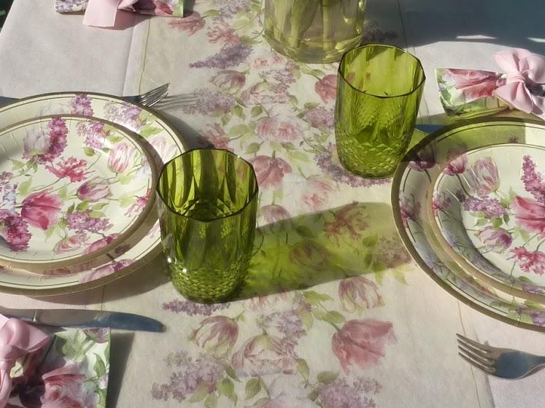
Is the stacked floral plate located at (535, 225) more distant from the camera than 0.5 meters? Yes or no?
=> yes
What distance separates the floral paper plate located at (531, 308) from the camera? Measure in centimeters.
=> 105.1 centimeters
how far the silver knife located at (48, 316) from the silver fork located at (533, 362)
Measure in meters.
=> 0.388 meters
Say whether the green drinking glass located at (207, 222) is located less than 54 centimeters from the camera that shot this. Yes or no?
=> no
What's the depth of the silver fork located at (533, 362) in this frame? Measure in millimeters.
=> 1011 millimeters
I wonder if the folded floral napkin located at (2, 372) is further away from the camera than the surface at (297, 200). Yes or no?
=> no
